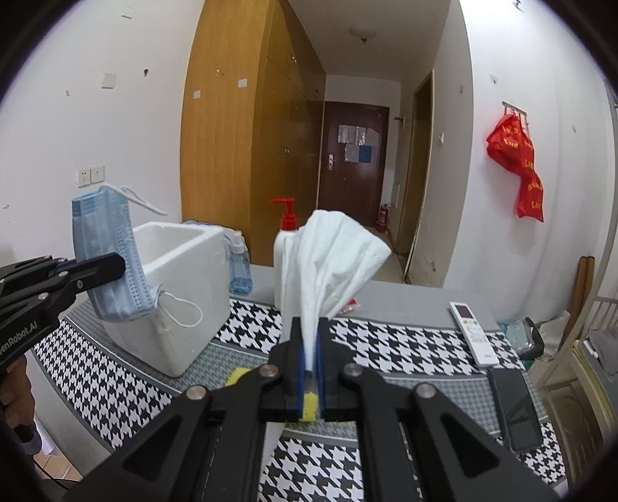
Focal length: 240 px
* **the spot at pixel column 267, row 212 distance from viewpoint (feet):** 5.8
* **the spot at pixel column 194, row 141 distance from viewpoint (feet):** 4.4
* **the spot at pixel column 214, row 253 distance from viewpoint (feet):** 1.1
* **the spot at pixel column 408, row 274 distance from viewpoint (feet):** 7.0
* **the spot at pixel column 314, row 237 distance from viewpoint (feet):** 0.5
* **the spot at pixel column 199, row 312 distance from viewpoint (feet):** 1.0
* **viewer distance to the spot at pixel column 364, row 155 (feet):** 11.2
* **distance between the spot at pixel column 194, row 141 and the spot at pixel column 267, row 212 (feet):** 2.6
